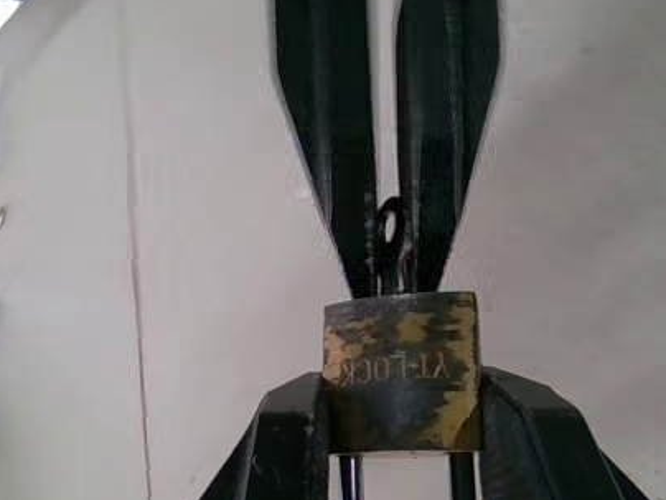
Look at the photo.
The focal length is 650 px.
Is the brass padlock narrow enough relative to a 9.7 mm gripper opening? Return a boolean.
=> False
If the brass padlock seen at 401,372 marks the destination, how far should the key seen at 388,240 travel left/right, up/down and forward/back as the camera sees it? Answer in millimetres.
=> 1 right / 21 down / 12 back
